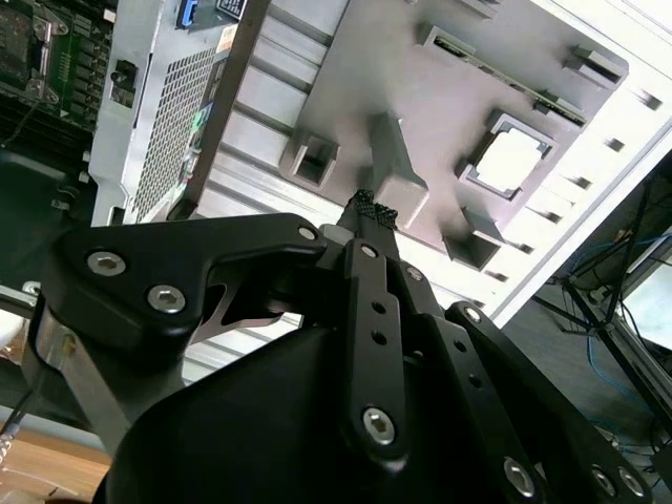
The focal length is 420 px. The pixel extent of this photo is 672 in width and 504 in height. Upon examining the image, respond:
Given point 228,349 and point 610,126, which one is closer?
point 610,126

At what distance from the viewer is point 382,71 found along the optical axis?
0.33m

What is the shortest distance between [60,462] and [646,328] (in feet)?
5.54

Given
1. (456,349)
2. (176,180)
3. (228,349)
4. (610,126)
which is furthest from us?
(228,349)

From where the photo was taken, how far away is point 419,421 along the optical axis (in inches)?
3.04

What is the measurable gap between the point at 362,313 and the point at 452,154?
0.30 meters

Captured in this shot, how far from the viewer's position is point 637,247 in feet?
3.77

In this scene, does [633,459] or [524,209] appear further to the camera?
[633,459]

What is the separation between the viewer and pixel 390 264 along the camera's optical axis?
129 mm

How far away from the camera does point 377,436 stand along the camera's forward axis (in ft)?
0.20

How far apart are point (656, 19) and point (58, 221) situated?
1.566 ft

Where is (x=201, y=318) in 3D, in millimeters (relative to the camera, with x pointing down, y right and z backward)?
(12, -24, -74)

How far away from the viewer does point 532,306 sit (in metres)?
1.50

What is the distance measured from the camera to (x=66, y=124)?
1.123ft

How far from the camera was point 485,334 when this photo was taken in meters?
0.11

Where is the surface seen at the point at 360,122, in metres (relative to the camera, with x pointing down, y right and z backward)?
(-0.108, 0.022, -0.351)

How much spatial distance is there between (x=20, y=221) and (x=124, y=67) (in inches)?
7.54

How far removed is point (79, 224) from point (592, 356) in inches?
71.44

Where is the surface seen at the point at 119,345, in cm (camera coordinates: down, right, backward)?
(1.6, -3.6, -7.0)

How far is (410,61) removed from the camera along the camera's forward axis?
1.063 ft

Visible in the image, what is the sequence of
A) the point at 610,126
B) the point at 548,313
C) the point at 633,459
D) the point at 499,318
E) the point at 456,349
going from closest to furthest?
the point at 456,349 < the point at 610,126 < the point at 499,318 < the point at 548,313 < the point at 633,459

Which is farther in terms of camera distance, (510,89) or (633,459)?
(633,459)

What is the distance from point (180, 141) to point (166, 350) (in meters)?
0.25
